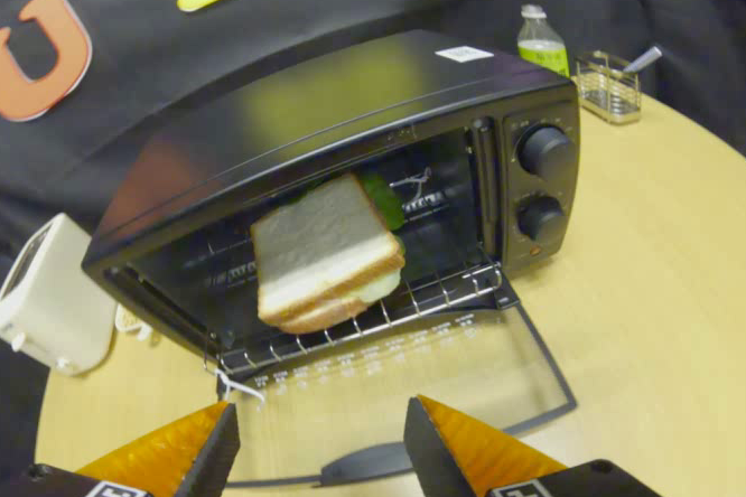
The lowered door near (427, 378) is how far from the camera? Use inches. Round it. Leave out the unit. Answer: 11
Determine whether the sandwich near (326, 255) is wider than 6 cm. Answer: Yes.
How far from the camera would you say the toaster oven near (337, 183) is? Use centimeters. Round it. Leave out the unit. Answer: 29
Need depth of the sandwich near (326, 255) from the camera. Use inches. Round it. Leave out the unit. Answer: 10
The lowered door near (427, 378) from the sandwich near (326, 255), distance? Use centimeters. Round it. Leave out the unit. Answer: 14
